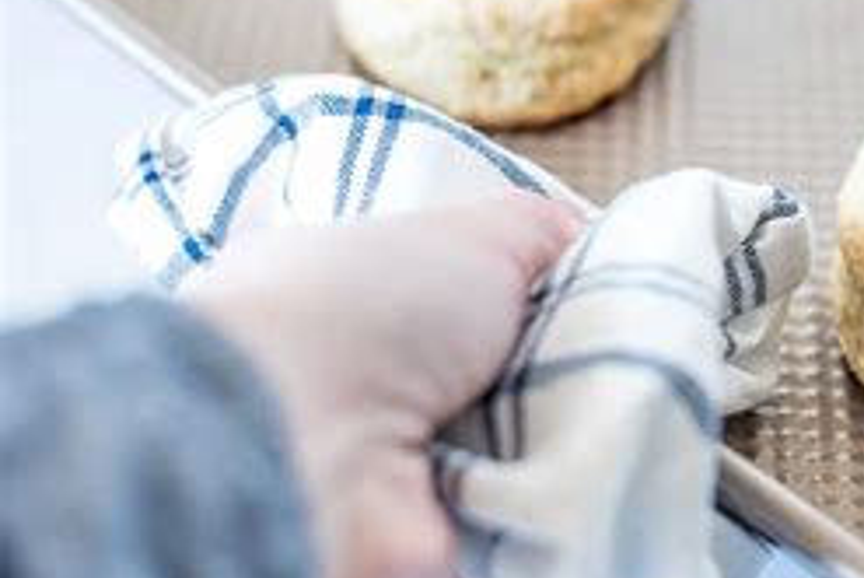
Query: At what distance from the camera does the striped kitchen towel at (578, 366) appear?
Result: around 489 millimeters
